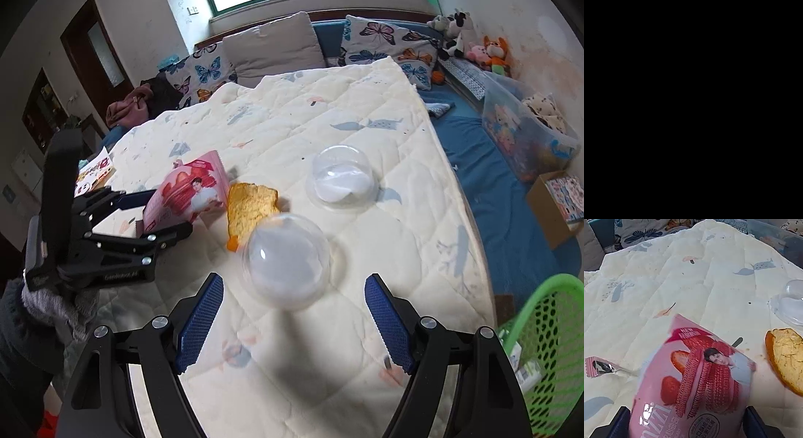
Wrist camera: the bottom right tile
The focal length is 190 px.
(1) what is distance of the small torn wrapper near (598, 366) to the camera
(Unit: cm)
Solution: 16.1
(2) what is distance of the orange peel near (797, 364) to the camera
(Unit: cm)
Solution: 13.1
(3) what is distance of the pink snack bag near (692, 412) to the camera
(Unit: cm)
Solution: 9.1
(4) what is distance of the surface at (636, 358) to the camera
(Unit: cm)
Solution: 16.6
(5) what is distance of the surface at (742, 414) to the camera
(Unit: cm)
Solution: 10.1
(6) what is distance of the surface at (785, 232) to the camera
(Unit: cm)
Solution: 72.5
